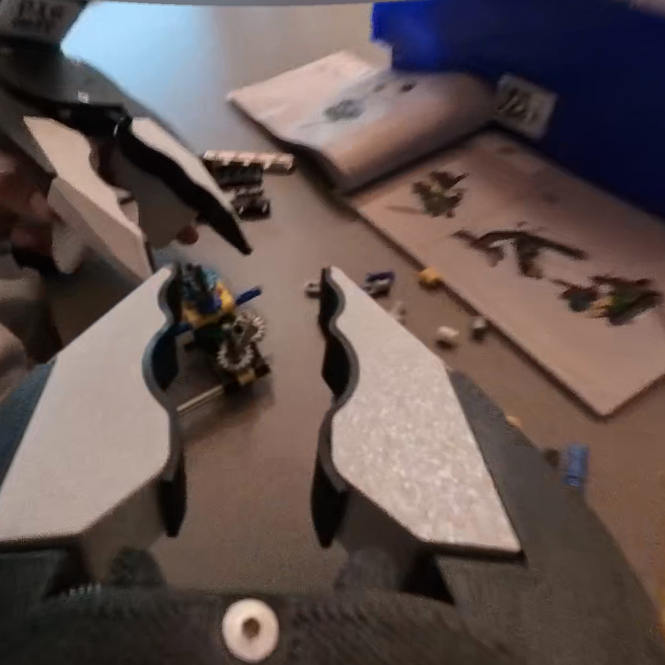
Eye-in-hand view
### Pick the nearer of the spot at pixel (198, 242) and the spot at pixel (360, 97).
spot at pixel (198, 242)

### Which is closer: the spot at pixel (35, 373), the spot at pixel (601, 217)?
spot at pixel (35, 373)

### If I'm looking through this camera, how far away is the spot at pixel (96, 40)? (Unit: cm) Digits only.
48.7

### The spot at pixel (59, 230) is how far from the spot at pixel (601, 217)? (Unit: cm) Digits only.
30.1

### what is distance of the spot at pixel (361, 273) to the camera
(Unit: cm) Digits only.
27.7

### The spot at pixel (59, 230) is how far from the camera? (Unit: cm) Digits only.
20.8

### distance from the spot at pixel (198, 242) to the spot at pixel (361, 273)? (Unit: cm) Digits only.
10.8

